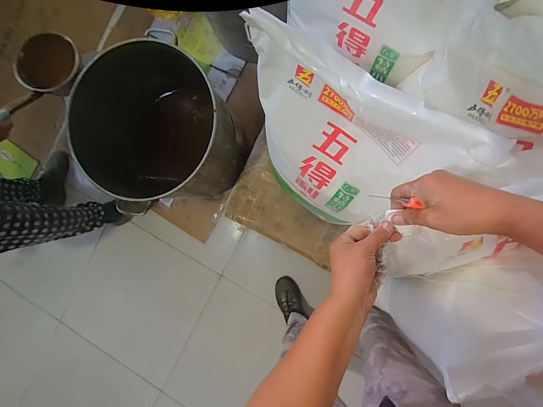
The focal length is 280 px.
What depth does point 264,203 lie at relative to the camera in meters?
1.050

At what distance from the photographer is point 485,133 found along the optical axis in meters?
0.376

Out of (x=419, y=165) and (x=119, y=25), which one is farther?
(x=119, y=25)

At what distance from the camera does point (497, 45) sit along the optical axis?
0.426m

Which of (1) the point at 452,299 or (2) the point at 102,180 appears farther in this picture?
(2) the point at 102,180

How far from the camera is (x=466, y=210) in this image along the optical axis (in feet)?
0.915

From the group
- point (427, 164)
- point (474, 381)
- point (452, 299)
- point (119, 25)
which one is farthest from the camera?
point (119, 25)

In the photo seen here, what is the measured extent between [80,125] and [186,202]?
507 millimetres

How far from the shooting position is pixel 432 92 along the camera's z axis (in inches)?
18.97

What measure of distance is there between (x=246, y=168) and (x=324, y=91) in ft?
1.974

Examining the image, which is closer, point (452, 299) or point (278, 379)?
point (278, 379)

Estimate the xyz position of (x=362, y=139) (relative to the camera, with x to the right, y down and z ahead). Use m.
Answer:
(0.174, -0.121, 0.529)

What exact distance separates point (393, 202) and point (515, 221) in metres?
0.126

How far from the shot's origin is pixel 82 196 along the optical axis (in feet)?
4.513

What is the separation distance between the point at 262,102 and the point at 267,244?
71.3 cm

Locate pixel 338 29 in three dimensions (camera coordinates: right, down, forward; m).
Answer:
(0.145, -0.375, 0.598)

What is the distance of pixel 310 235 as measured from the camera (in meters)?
1.027

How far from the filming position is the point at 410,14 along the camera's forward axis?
51.5 cm

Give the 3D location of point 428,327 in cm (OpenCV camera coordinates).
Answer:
(31.6, 24.9, 55.9)

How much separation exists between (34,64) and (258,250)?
980 mm

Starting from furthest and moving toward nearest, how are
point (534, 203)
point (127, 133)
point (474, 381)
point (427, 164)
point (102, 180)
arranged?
point (127, 133)
point (102, 180)
point (427, 164)
point (474, 381)
point (534, 203)

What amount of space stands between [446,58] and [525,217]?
12.01 inches

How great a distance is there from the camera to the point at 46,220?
94.3 cm
